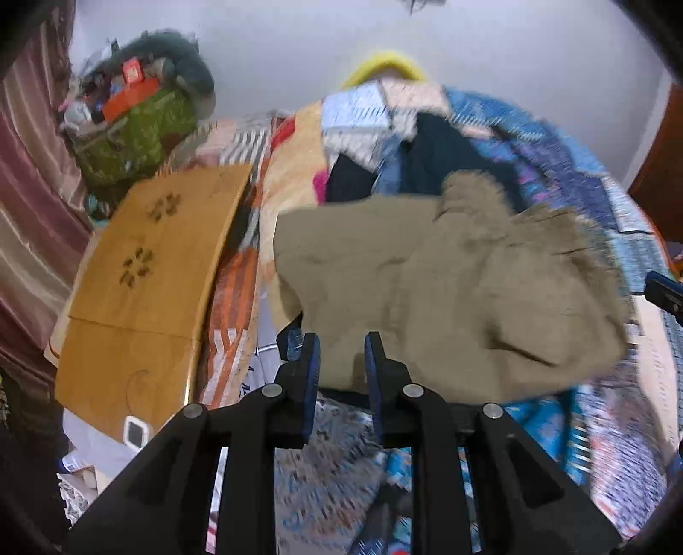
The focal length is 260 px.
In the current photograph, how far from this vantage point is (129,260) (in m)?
0.332

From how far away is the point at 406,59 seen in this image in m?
0.866

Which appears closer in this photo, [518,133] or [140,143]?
[518,133]

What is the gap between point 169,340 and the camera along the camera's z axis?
267mm

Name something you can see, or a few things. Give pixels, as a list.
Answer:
- khaki pants (448, 290)

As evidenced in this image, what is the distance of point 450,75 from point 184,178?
122.1 cm

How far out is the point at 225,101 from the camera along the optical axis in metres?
1.031

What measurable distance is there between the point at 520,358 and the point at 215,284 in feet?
1.175

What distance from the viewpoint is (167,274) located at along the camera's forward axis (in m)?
0.318

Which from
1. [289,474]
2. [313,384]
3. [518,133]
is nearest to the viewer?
[313,384]

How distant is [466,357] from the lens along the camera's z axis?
12.8 cm

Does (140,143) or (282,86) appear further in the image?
(282,86)

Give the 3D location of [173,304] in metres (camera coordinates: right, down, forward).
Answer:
(-0.223, 0.039, 0.293)

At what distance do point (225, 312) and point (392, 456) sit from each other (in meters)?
0.266

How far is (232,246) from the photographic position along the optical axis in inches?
14.89

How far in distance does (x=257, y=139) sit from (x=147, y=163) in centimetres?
70.6

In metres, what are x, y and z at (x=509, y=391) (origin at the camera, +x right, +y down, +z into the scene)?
(0.099, 0.069, 0.122)

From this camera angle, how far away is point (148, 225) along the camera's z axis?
14.69 inches
